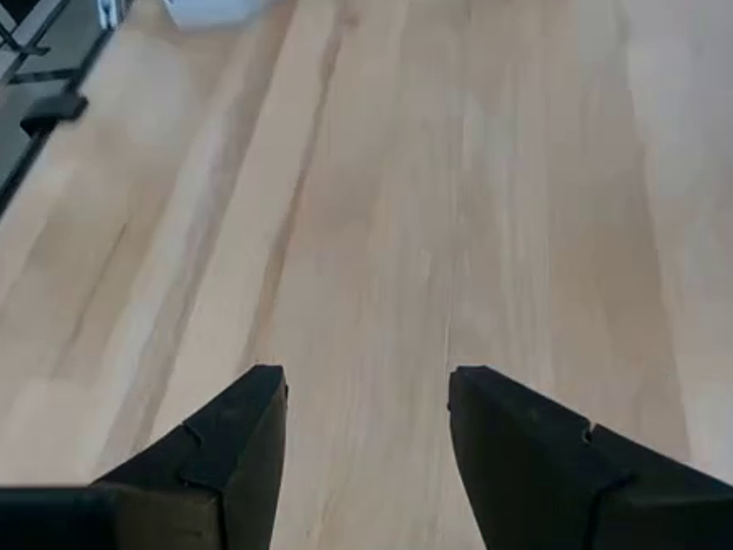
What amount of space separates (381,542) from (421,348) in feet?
0.29

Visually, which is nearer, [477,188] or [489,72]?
[477,188]

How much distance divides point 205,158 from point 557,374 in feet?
0.85

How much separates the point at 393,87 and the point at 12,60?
9.078 ft

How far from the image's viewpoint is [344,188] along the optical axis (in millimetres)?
326

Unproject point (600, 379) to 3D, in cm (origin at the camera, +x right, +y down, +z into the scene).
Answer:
(9.9, 4.5, 23.9)

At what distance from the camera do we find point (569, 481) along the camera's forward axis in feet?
0.22

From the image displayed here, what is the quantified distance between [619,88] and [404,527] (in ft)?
0.89

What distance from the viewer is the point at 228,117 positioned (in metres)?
0.39

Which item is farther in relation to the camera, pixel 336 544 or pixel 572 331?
pixel 572 331

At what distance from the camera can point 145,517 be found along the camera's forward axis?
1.48 inches

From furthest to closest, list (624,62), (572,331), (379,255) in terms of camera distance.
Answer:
1. (624,62)
2. (379,255)
3. (572,331)

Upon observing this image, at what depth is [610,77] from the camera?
337mm

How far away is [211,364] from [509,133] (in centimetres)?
21.4

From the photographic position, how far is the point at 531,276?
0.893ft

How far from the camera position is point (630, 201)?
0.29 metres

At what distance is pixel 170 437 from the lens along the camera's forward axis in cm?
6.9

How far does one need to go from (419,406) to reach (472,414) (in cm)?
15.5

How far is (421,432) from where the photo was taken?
0.782 feet

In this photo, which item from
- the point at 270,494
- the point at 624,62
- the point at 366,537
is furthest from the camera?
the point at 624,62

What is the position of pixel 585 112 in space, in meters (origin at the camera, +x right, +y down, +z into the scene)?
(0.125, -0.094, 0.326)

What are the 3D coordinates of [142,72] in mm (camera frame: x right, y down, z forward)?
(-189, -170, 442)

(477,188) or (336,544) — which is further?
(477,188)
